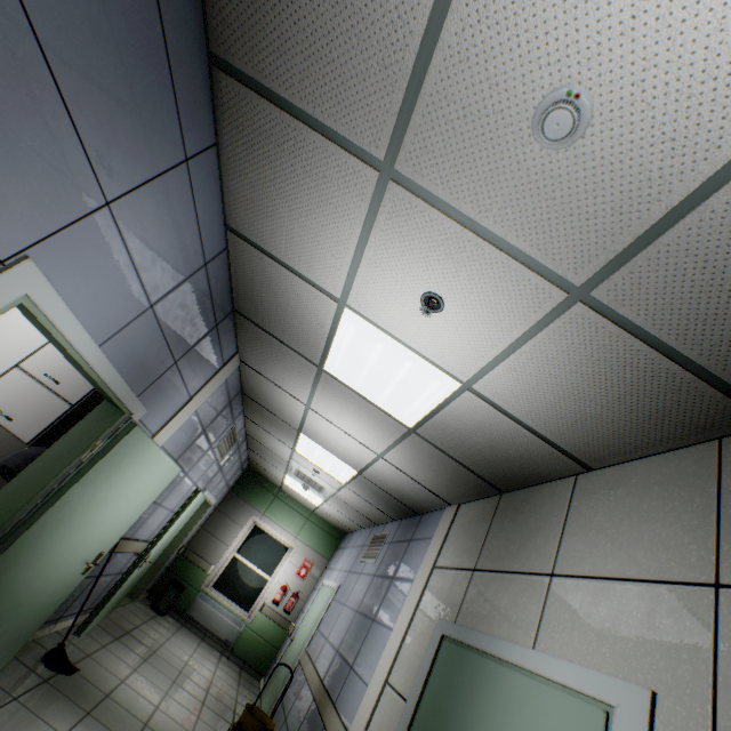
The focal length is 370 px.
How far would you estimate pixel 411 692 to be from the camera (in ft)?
8.79

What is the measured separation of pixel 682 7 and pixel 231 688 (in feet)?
29.1

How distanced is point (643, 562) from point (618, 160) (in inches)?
68.7

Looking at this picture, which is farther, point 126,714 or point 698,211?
point 126,714

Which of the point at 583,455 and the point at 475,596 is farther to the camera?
the point at 475,596

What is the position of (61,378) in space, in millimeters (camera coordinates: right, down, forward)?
(-2581, 111, 3100)

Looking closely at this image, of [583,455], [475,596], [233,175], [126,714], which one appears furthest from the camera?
[126,714]

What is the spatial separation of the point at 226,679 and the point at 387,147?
8.52 m

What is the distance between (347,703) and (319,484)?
3262 mm

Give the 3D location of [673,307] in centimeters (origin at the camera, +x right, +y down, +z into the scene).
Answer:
(120, -22, 142)

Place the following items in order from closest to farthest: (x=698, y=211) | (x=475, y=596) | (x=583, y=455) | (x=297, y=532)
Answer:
(x=698, y=211)
(x=583, y=455)
(x=475, y=596)
(x=297, y=532)

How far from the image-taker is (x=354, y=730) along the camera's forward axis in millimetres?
3059

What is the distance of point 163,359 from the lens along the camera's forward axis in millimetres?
2900

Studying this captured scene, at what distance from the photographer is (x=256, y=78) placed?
5.36ft

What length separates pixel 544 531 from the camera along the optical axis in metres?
2.48

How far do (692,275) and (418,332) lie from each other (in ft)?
4.27

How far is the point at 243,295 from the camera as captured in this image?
3107 millimetres

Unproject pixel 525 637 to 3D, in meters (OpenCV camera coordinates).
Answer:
(0.91, 1.54, 2.07)

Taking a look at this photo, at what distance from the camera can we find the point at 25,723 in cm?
282

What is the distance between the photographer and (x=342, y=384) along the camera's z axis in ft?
11.0

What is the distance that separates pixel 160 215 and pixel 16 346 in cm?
226

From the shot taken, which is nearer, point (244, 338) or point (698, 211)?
point (698, 211)

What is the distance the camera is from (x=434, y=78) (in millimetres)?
1287
